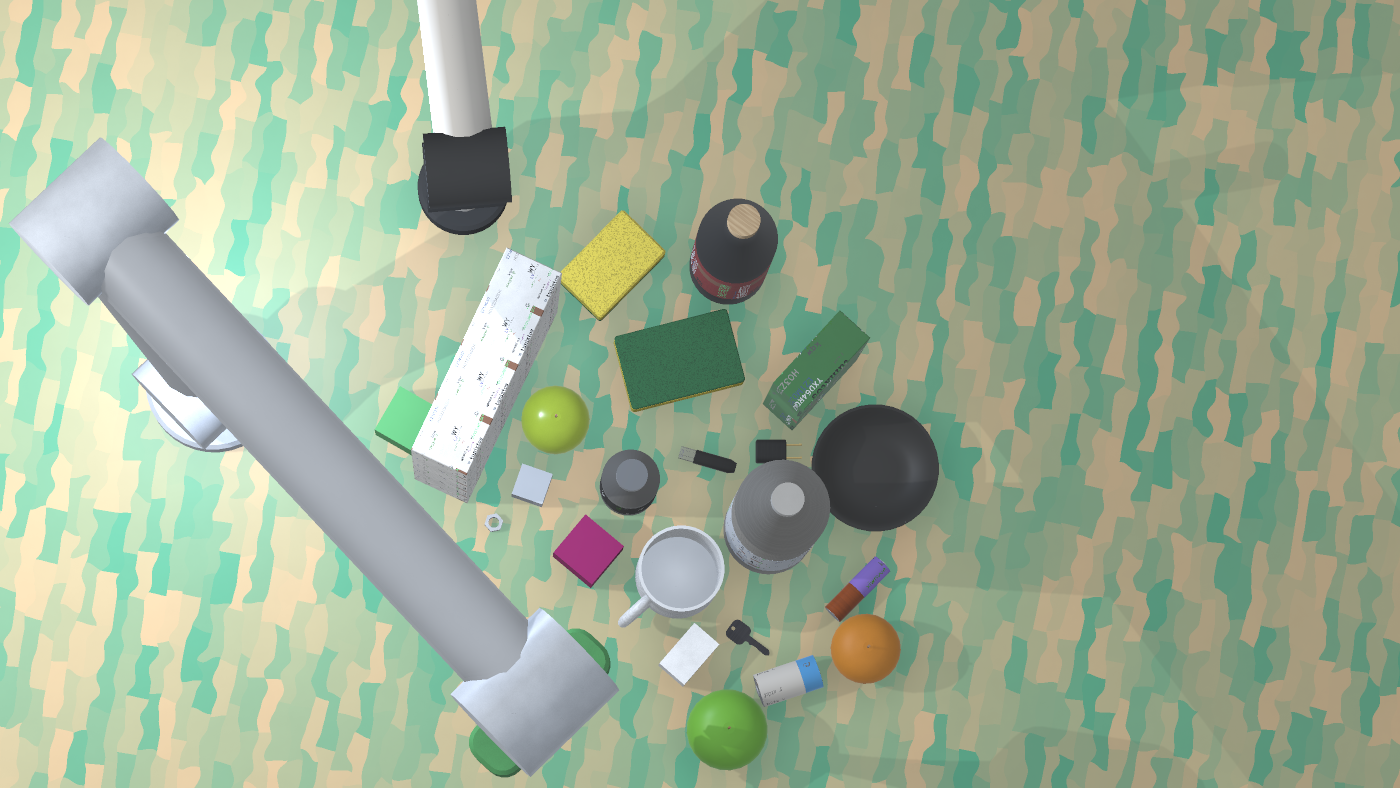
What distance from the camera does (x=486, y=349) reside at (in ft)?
15.164

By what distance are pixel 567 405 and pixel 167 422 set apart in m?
0.385

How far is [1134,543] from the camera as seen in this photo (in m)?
4.905

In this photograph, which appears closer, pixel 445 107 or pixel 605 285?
pixel 445 107

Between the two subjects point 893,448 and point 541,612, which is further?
point 893,448

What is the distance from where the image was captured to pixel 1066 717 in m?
4.882

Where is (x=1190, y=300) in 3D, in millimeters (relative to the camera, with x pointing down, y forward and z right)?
(-92, 4935, 481)

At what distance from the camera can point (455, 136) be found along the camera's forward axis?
4424mm

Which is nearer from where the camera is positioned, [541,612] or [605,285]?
[541,612]

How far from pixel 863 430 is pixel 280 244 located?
0.596 meters

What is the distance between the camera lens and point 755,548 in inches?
184.21

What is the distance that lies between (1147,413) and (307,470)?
38.32 inches

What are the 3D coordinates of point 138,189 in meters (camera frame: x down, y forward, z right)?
(-0.175, 4.316, -0.482)

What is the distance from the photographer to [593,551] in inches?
190.24

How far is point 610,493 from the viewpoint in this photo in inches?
188.91

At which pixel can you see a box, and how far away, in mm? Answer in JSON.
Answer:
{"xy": [816, 370], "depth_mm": 4730}

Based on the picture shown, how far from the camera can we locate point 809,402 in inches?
186.06

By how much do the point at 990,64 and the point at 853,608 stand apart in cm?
55.5
